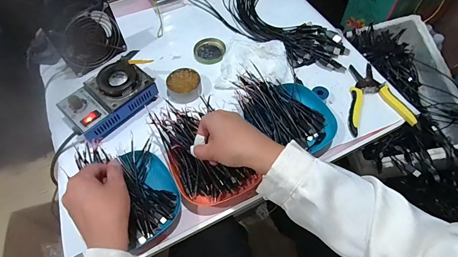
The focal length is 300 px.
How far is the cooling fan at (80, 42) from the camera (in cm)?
56.5
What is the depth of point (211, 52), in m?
0.614
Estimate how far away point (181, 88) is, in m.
0.549
